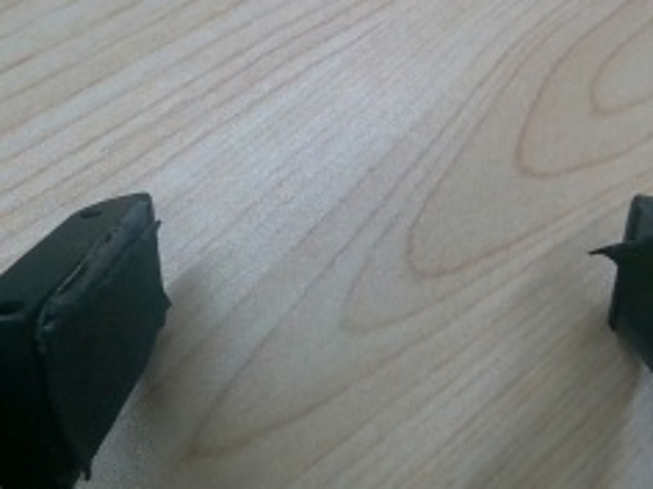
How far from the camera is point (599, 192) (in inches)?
4.36

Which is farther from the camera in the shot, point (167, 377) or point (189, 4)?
point (189, 4)

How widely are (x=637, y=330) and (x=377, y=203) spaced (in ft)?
0.158

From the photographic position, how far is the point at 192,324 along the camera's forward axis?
103mm

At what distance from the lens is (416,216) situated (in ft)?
0.360

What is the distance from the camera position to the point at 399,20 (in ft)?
0.417

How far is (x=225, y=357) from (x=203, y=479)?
19 millimetres

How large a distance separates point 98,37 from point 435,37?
2.80 inches

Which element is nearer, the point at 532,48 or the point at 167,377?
the point at 167,377

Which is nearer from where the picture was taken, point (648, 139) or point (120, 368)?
point (120, 368)

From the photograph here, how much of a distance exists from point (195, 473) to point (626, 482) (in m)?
0.067

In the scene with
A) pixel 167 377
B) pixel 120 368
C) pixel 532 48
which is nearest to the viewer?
pixel 120 368

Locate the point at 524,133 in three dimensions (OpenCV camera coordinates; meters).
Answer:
(0.039, -0.022, 0.116)

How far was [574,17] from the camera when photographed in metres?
0.127

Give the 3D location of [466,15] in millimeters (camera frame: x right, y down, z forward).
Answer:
(30, -49, 128)

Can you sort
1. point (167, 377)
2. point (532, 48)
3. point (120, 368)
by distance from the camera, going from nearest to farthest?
point (120, 368) < point (167, 377) < point (532, 48)

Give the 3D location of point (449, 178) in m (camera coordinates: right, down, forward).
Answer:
(0.023, -0.012, 0.112)

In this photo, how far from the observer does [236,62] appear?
0.124 m

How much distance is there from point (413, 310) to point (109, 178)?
0.203ft

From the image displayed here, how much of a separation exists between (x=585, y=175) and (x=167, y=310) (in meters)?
0.081

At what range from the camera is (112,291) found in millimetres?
77

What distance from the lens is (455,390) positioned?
0.098 meters

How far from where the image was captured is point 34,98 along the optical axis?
121 mm
